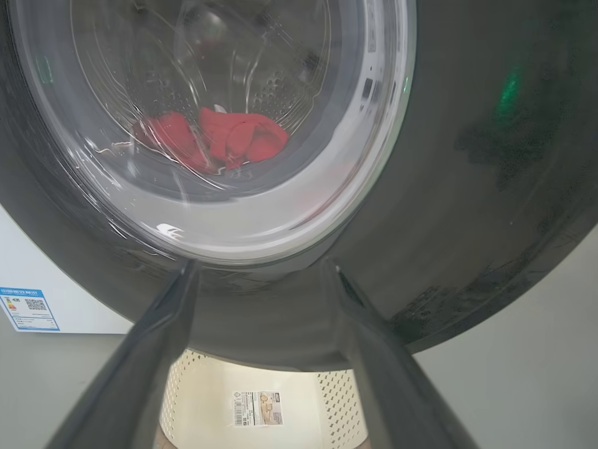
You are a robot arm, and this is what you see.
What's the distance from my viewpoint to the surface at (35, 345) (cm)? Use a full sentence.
In camera coordinates, the surface at (35, 345) has a depth of 46.1 cm.

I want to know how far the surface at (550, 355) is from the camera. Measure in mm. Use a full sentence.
Seen from the camera, the surface at (550, 355) lies at a depth of 819 mm.

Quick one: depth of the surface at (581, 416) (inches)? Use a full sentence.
The camera sees the surface at (581, 416) at a depth of 27.1 in.

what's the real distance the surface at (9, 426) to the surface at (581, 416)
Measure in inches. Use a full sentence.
distance from the surface at (9, 426) to the surface at (581, 416) is roughly 43.7 in

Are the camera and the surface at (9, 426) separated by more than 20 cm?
yes

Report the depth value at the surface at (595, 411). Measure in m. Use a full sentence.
From the viewpoint of this photo, the surface at (595, 411) is 0.710 m away.

